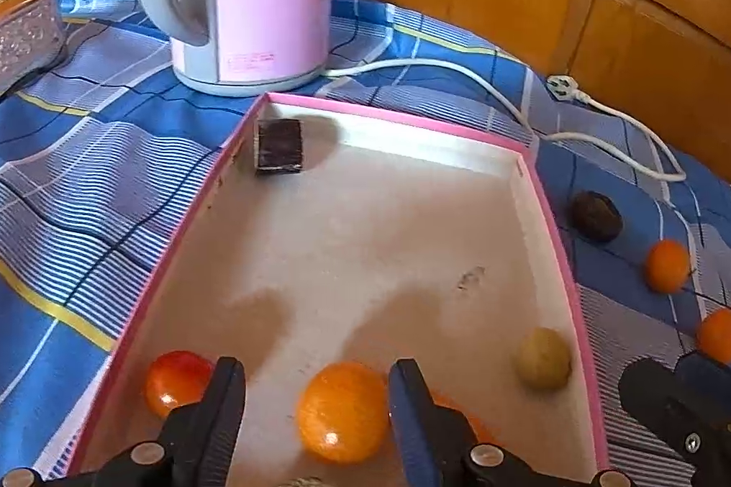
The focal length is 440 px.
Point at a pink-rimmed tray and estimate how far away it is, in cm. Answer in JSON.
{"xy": [542, 214], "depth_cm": 23.3}
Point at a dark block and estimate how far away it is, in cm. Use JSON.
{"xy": [279, 144], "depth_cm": 24.7}
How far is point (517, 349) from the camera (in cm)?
18.2
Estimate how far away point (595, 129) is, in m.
0.38
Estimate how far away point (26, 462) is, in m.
0.13
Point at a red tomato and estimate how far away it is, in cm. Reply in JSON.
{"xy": [176, 381], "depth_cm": 14.7}
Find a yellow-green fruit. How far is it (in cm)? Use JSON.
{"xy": [542, 357], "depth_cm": 17.1}
